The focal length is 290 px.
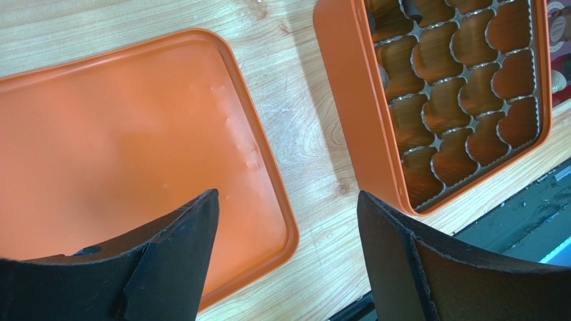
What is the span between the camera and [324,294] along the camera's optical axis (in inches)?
10.66

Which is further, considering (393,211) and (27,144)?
(27,144)

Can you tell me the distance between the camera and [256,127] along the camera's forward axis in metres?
0.218

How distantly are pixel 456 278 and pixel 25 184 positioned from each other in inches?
8.80

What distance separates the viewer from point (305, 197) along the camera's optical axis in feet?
0.813

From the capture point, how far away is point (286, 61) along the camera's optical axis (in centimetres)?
22.3

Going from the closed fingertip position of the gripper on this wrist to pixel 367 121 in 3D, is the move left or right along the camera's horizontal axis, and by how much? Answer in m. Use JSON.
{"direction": "right", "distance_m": 0.058}

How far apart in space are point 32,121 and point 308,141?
0.597ft

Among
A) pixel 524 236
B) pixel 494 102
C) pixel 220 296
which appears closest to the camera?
pixel 220 296

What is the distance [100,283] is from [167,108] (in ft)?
0.521

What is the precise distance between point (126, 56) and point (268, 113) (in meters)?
0.101

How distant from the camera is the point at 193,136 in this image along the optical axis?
0.204 metres

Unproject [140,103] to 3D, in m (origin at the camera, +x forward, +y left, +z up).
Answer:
(0.188, 0.097, 0.039)

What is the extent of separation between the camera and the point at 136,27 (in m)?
0.183

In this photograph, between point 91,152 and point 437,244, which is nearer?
point 437,244

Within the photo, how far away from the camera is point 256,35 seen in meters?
0.211

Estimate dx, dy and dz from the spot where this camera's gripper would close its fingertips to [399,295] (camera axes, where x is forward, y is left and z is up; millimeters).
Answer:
(-58, -36, -23)

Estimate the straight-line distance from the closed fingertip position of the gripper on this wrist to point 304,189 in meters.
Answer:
0.098

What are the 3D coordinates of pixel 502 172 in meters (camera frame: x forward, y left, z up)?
(0.346, -0.258, -0.011)

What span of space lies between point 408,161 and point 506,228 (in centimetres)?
21.6

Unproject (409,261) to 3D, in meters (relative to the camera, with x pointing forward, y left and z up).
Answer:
(0.084, -0.035, -0.028)

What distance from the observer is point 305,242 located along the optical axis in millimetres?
254

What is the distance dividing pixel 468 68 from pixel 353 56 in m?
0.122

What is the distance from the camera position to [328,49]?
0.220m

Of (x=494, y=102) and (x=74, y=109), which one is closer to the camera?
(x=74, y=109)

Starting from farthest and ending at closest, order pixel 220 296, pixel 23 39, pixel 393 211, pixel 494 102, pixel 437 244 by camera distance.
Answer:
pixel 494 102
pixel 220 296
pixel 23 39
pixel 393 211
pixel 437 244

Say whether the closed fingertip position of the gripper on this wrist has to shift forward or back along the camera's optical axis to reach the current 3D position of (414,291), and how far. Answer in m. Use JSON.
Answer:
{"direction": "back", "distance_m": 0.069}
